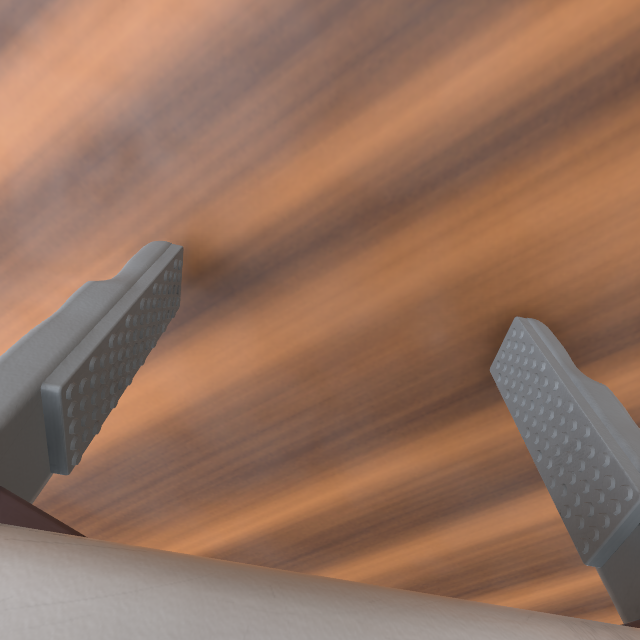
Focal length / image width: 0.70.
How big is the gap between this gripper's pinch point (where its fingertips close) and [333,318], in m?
0.015

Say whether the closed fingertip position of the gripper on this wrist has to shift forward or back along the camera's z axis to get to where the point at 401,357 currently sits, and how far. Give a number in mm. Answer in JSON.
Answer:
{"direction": "forward", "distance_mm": 21}

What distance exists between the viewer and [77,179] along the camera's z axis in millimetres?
139

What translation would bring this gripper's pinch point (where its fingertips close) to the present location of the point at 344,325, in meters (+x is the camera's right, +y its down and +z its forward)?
(0.000, 0.005, 0.015)

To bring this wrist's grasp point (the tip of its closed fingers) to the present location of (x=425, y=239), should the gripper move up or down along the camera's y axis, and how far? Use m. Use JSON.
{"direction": "up", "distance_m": 0.023}

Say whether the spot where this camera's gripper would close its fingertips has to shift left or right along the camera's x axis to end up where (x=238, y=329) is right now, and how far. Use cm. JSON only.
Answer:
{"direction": "left", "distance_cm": 3.8}

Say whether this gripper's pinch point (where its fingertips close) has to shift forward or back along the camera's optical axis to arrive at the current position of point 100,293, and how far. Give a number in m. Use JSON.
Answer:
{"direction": "back", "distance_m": 0.043}

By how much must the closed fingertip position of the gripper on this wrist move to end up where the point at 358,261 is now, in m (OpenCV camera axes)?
(0.004, -0.017, 0.003)

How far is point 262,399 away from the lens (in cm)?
17.9

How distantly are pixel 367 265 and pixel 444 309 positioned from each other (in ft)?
0.104

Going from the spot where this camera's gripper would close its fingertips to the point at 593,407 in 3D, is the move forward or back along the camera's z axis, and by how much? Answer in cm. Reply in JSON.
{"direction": "back", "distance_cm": 4.0}

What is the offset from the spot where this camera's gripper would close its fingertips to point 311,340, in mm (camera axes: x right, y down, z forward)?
(-11, 10, 19)

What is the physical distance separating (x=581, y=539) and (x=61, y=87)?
17.1cm

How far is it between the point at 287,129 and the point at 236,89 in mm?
17

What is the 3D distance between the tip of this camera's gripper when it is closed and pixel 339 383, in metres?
0.039

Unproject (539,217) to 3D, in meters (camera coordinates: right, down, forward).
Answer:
(0.067, -0.031, 0.140)

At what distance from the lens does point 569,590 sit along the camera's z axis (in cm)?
23.5

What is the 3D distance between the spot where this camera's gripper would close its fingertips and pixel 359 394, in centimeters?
4.4

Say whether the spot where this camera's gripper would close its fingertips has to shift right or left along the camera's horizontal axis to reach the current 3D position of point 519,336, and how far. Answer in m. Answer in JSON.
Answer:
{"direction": "right", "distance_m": 0.052}

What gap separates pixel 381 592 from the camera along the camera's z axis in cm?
4.6
